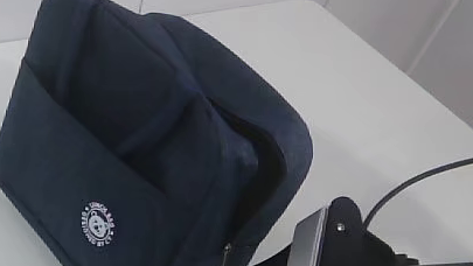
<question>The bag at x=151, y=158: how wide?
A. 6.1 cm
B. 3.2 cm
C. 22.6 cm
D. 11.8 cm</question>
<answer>C.</answer>
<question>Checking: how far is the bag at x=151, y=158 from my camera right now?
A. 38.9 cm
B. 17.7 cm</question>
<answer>A.</answer>
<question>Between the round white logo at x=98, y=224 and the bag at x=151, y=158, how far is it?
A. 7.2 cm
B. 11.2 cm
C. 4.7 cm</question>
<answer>A.</answer>
